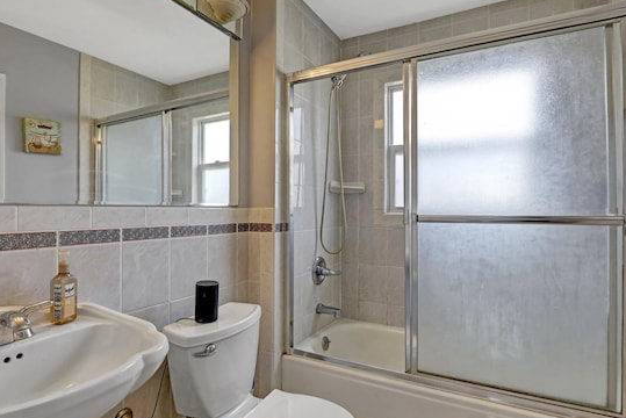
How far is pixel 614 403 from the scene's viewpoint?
4.22ft

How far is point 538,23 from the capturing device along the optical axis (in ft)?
4.59

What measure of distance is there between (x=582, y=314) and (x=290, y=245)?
1.33 m

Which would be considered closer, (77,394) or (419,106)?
(77,394)

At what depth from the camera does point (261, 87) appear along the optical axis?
1860 millimetres

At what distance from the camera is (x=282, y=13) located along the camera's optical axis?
1879 millimetres

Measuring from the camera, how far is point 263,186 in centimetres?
183

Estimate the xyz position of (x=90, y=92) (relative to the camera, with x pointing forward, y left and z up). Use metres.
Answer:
(1.20, 0.76, 0.40)

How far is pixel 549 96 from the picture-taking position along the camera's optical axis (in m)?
1.44

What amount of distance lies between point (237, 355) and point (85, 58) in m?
1.19

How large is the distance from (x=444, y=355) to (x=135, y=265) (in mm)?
1393

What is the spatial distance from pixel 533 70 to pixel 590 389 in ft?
4.28

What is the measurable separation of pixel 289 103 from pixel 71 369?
4.95 ft

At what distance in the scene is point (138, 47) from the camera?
54.2 inches

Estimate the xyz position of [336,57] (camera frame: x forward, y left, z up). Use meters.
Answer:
(2.52, -0.17, 1.08)

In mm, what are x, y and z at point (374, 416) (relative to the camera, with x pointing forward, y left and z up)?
(1608, -291, -979)

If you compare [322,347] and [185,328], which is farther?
[322,347]

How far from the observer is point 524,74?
4.86 ft

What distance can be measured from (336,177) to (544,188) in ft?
4.15

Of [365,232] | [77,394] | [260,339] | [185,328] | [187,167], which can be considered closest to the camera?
[77,394]

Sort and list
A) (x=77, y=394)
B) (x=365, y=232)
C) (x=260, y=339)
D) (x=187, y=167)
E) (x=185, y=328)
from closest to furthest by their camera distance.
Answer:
(x=77, y=394), (x=185, y=328), (x=187, y=167), (x=260, y=339), (x=365, y=232)

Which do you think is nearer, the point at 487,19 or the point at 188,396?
the point at 188,396

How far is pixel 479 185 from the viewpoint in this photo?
1.54m
